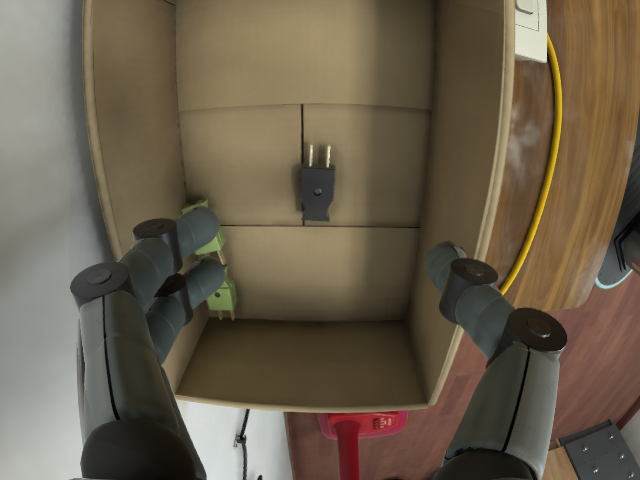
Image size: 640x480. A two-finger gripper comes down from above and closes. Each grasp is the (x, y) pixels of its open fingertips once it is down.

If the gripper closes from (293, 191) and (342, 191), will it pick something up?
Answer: Yes

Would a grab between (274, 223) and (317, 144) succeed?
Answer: No

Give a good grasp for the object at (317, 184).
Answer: [[287, 177], [348, 182]]

